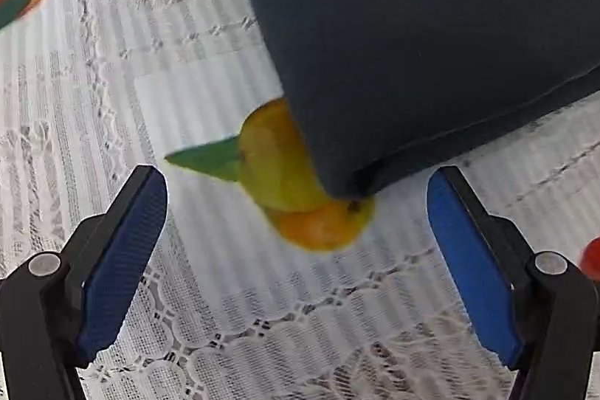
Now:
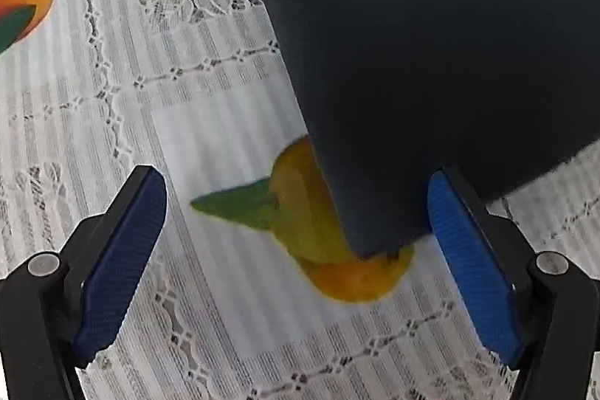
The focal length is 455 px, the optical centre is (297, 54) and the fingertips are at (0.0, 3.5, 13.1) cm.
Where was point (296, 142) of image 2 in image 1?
[265, 105]
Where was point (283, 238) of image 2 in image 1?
[249, 188]
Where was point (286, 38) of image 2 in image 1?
[269, 24]
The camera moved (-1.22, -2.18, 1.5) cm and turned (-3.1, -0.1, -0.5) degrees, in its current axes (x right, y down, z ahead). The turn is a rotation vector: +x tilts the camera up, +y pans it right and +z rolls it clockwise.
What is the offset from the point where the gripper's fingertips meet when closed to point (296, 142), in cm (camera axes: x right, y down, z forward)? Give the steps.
In image 1: (265, 105)
Lens distortion: small
With the camera's turn undone = (265, 105) rotated by (3.1, 0.1, 0.5) degrees = (266, 80)
Parallax in y = 80 - 142 = -62 px
Pixels from centre = 80 - 54 = 26 px
Depth = (focal length × move down - pixels from centre × move ahead) / parallax = (455 × (-2.18) - 26 × 1.5) / (-62) = (-991.9 - 39) / (-62) = -1030.9 / (-62) = 16.6 cm
Right of the camera = (x - centre x) × depth / focal length = (296 - 297) × 16.6 / 455 = 0.0 cm
Down from the camera = (y - centre y) × depth / focal length = (142 - 54) × 16.6 / 455 = 3.2 cm
Offset = (right, down, depth) - fingertips = (0.0, 3.2, 16.6) - (0.0, 3.5, 13.1) = (0.0, -0.3, 3.5) cm
Between the fingers? no
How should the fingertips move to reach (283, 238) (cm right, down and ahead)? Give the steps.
In image 1: (249, 188)
Lens distortion: small
With the camera's turn undone = (249, 188) rotated by (3.1, 0.1, 0.5) degrees = (249, 161)
Parallax in y = 161 - 238 = -77 px
Pixels from centre = 161 - 54 = 107 px
Depth = (focal length × move down - pixels from centre × move ahead) / parallax = (455 × (-2.18) - 107 × 1.5) / (-77) = (-991.9 - 160.5) / (-77) = -1152.4 / (-77) = 15.0 cm
Right of the camera ≈ -0.5 cm
Down from the camera ≈ 6.4 cm
Offset = (right, down, depth) - fingertips = (-0.5, 6.4, 15.0) - (0.0, 3.5, 13.1) = (-0.5, 2.9, 1.9) cm
Between the fingers? no
